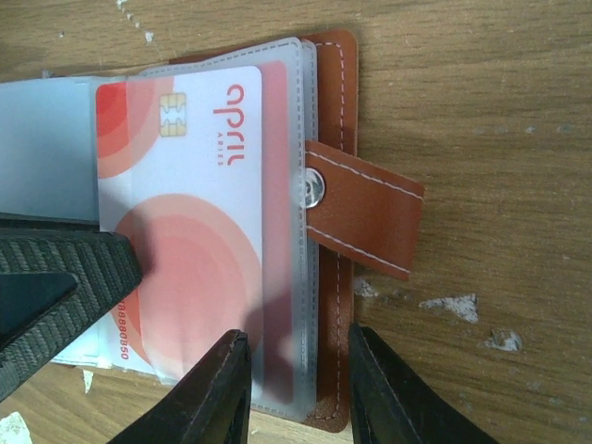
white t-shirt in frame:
no
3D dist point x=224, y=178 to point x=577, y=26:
0.084 metres
